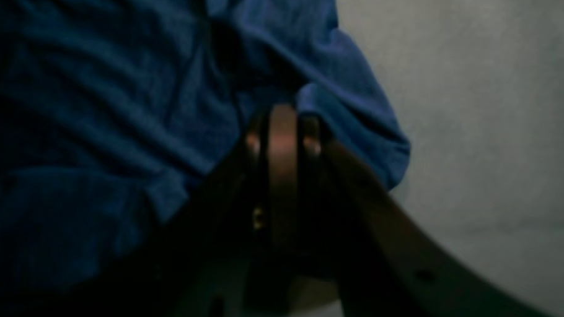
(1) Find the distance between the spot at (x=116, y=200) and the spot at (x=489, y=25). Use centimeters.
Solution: The spot at (x=116, y=200) and the spot at (x=489, y=25) are 28.1 cm apart.
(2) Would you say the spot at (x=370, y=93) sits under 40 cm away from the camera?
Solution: Yes
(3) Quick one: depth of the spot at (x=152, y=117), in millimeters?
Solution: Looking through the camera, the spot at (x=152, y=117) is about 262 mm away.
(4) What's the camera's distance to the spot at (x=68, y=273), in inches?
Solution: The camera sees the spot at (x=68, y=273) at a depth of 9.3 in.
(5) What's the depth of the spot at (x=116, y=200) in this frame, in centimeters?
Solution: The depth of the spot at (x=116, y=200) is 24.9 cm.
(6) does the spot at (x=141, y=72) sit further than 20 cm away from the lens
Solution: Yes
